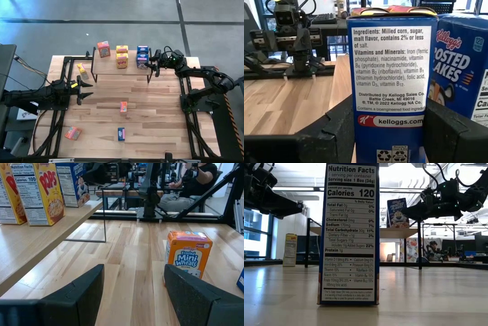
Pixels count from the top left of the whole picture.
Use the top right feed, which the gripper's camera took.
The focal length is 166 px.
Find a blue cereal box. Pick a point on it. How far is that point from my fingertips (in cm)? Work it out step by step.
Where the fingertips would meet: at (388, 99), depth ≈ 10.9 cm
Blue cereal box: at (390, 81), depth ≈ 7.7 cm
Forward = object depth - fingertip depth = 7.7 - 10.9 = -3.2 cm
Right of the fingertips ≈ -0.2 cm
Down from the fingertips ≈ -1.4 cm
Straight-line distance = sqrt(forward^2 + right^2 + down^2) = sqrt((-3.2)^2 + (-0.2)^2 + (-1.4)^2) = 3.5 cm
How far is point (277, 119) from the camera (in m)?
0.426
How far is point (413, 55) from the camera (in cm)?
7.3
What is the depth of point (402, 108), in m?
0.081
